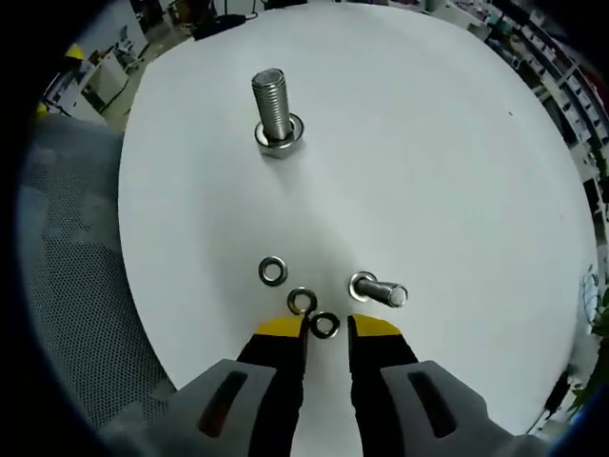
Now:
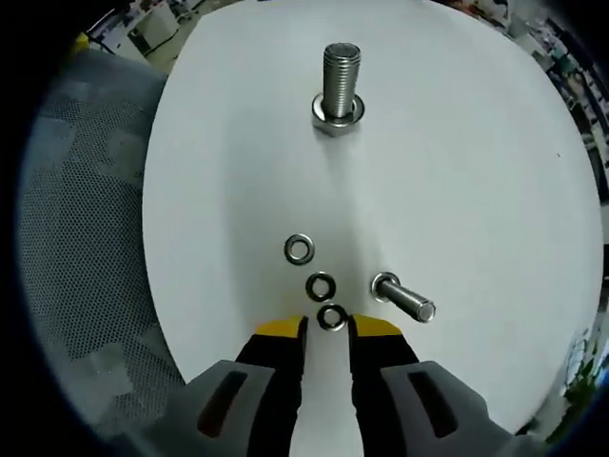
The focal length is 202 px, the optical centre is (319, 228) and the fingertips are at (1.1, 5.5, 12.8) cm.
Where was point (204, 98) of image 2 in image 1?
[160, 147]
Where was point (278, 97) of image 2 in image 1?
[224, 133]
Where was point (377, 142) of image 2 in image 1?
[324, 153]
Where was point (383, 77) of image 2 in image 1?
[320, 90]
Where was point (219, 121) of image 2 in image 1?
[177, 166]
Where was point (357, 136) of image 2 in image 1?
[304, 153]
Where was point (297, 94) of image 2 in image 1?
[241, 125]
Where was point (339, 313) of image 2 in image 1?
[331, 320]
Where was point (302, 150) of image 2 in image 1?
[255, 177]
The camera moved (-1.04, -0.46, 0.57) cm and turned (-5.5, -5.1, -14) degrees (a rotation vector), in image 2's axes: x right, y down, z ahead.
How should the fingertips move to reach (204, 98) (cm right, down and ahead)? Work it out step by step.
Same point in image 1: (160, 147)
Lens distortion: too large to triangulate
Estimated depth ≈ 14.2 cm
Right of the camera ≈ -11.3 cm
Down from the camera ≈ -12.7 cm
Offset = (right, down, depth) - fingertips = (-11.3, -12.7, 14.2) - (1.1, 5.5, 12.8) = (-12.4, -18.2, 1.4) cm
Between the fingers? no
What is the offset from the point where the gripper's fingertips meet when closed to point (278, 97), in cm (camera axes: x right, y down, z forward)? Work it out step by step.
Same point in image 1: (224, 133)
Lens distortion: too large to triangulate
Estimated depth ≈ 13.9 cm
Right of the camera ≈ -3.4 cm
Down from the camera ≈ -10.9 cm
Offset = (right, down, depth) - fingertips = (-3.4, -10.9, 13.9) - (1.1, 5.5, 12.8) = (-4.5, -16.4, 1.1) cm
Between the fingers? no
